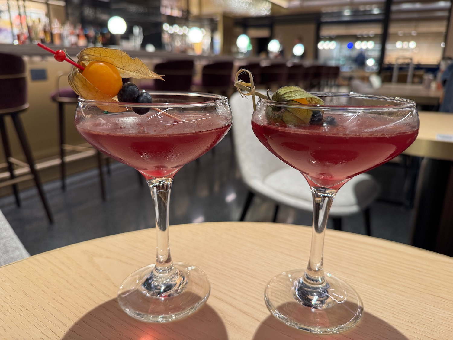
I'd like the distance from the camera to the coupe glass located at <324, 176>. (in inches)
11.5 inches.
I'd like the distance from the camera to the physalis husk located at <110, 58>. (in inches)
11.4 inches.
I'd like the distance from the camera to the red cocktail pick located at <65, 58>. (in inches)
11.6 inches.
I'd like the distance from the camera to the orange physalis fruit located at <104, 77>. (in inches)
11.1 inches.
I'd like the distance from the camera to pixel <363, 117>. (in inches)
10.2 inches.
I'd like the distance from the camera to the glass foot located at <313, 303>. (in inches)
11.4 inches.
